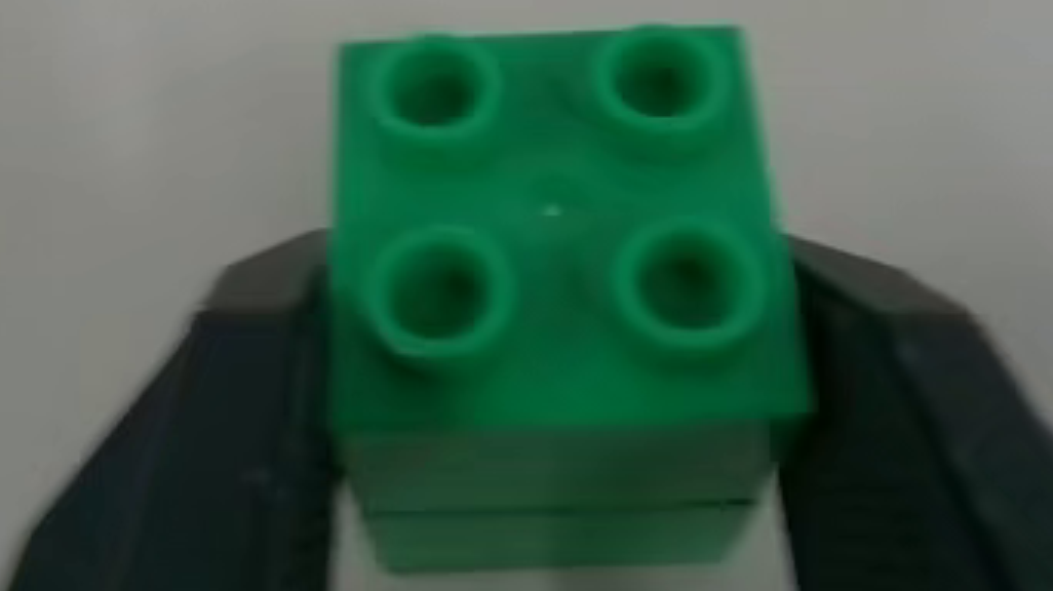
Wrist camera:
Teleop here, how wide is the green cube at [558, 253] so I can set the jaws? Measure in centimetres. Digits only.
3.2
